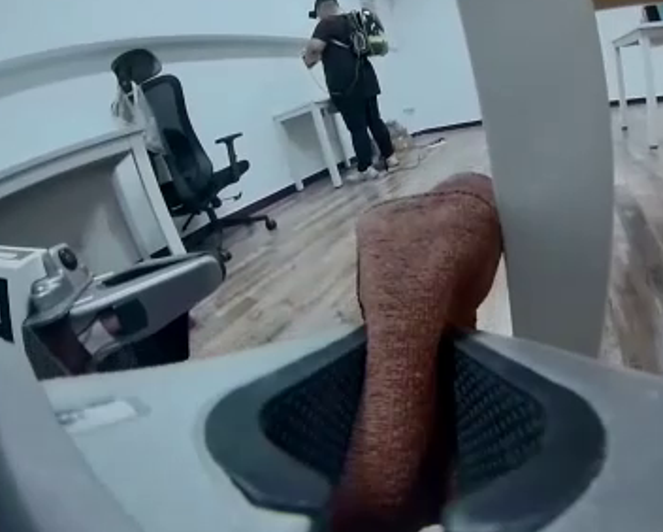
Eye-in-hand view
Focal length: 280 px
- est. distance the white slanted table leg at (513, 42) to the spot at (339, 142): 3.22 m
- lens-to-white slanted table leg at (513, 42) distance: 0.06 m
- nearer the camera, the spot at (292, 197) or the black office chair at (174, 155): The black office chair at (174, 155)
